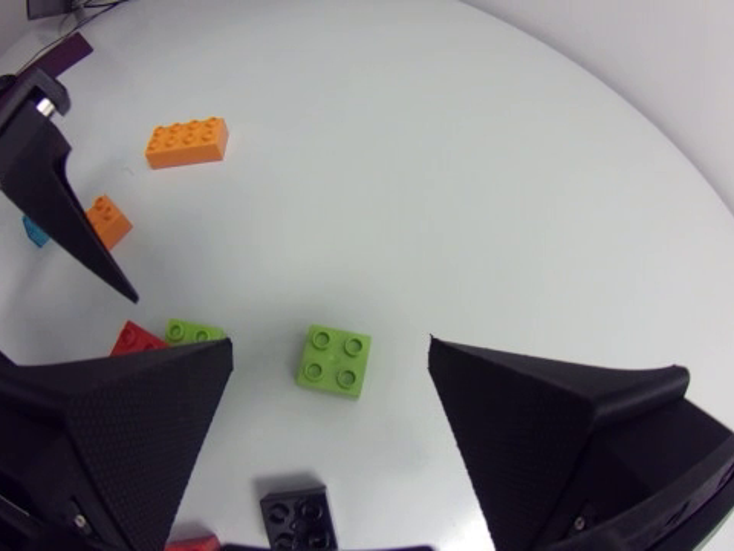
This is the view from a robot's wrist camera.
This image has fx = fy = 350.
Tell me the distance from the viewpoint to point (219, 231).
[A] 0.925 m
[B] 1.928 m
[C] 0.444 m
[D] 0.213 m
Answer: D
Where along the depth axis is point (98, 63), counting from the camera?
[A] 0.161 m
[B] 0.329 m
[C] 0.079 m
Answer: B
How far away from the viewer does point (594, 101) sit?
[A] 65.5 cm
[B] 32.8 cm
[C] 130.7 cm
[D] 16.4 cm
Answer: B
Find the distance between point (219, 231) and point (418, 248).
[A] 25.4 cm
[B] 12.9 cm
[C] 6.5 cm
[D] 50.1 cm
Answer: B
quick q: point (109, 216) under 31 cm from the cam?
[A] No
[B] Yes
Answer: B
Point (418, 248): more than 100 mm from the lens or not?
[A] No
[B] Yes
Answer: B
